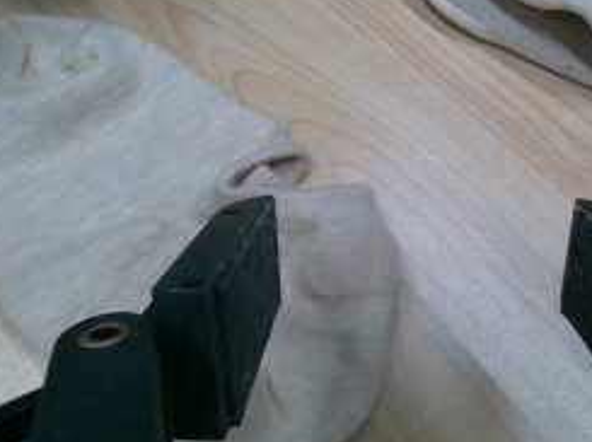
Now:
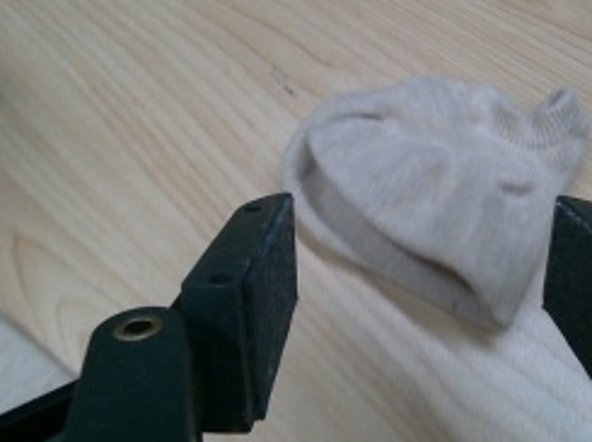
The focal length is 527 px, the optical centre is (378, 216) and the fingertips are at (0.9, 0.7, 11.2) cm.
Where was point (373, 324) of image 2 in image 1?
[494, 81]
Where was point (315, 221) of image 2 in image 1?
[443, 0]
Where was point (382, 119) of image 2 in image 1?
out of view
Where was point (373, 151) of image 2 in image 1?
out of view
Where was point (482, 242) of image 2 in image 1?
out of view
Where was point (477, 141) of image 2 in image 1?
out of view
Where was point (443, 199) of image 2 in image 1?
out of view
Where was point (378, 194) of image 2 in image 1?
out of view
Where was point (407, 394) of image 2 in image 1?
[528, 130]
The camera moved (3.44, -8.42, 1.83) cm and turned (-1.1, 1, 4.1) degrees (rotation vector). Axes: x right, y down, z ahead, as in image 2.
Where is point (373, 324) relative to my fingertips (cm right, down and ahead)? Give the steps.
Same point in image 1: (494, 81)
Lens distortion: small
Corrected for the turn = (494, 81) rotated by (1.1, -1, -4.1) degrees = (475, 63)
Disparity in y = 63 - 324 = -261 px
Pixels from centre = 63 - 216 = -153 px
Depth = (focal length × move down - pixels from centre × move ahead) / disparity = (527 × (-8.42) - (-153) × 1.83) / (-261) = (-4437.34 - (-279.99)) / (-261) = -4157.35 / (-261) = 15.9 cm
Right of the camera = (x - centre x) × depth / focal length = (373 - 378) × 15.9 / 527 = -0.2 cm
Down from the camera = (y - centre y) × depth / focal length = (324 - 216) × 15.9 / 527 = 3.3 cm
Offset = (right, down, depth) - fingertips = (-0.2, 3.3, 15.9) - (0.9, 0.7, 11.2) = (-1.1, 2.6, 4.7) cm
Would closing now pinch that exact spot? no
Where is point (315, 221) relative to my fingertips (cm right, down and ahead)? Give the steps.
Same point in image 1: (443, 0)
Lens distortion: small
Corrected for the turn = (443, 0) rotated by (1.1, -1, -4.1) degrees = (418, -15)
Disparity in y = -15 - 221 = -236 px
Pixels from centre = -15 - 216 = -231 px
Depth = (focal length × move down - pixels from centre × move ahead) / disparity = (527 × (-8.42) - (-231) × 1.83) / (-236) = (-4437.34 - (-422.73)) / (-236) = -4014.61 / (-236) = 17.0 cm
Right of the camera = (x - centre x) × depth / focal length = (315 - 378) × 17.0 / 527 = -2.0 cm
Down from the camera = (y - centre y) × depth / focal length = (221 - 216) × 17.0 / 527 = 0.2 cm
Offset = (right, down, depth) - fingertips = (-2.0, 0.2, 17.0) - (0.9, 0.7, 11.2) = (-2.9, -0.5, 5.8) cm
Would closing now pinch that exact spot? no
